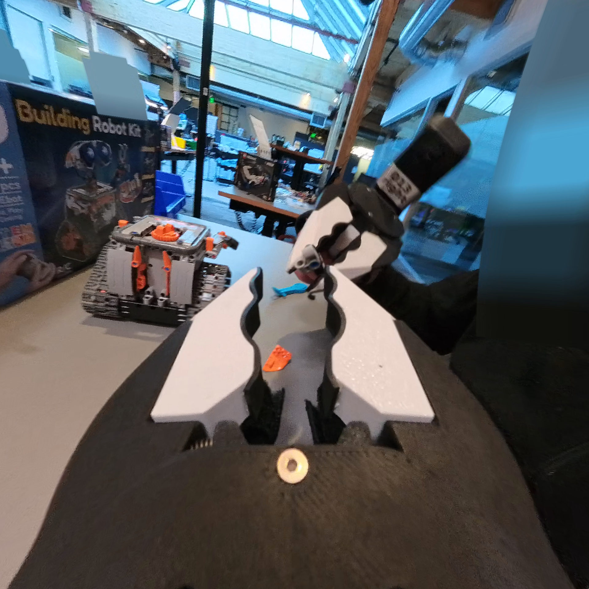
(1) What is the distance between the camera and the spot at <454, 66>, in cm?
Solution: approximately 356 centimetres
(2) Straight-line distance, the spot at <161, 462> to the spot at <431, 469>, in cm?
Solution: approximately 6 centimetres
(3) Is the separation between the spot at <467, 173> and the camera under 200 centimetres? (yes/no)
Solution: no
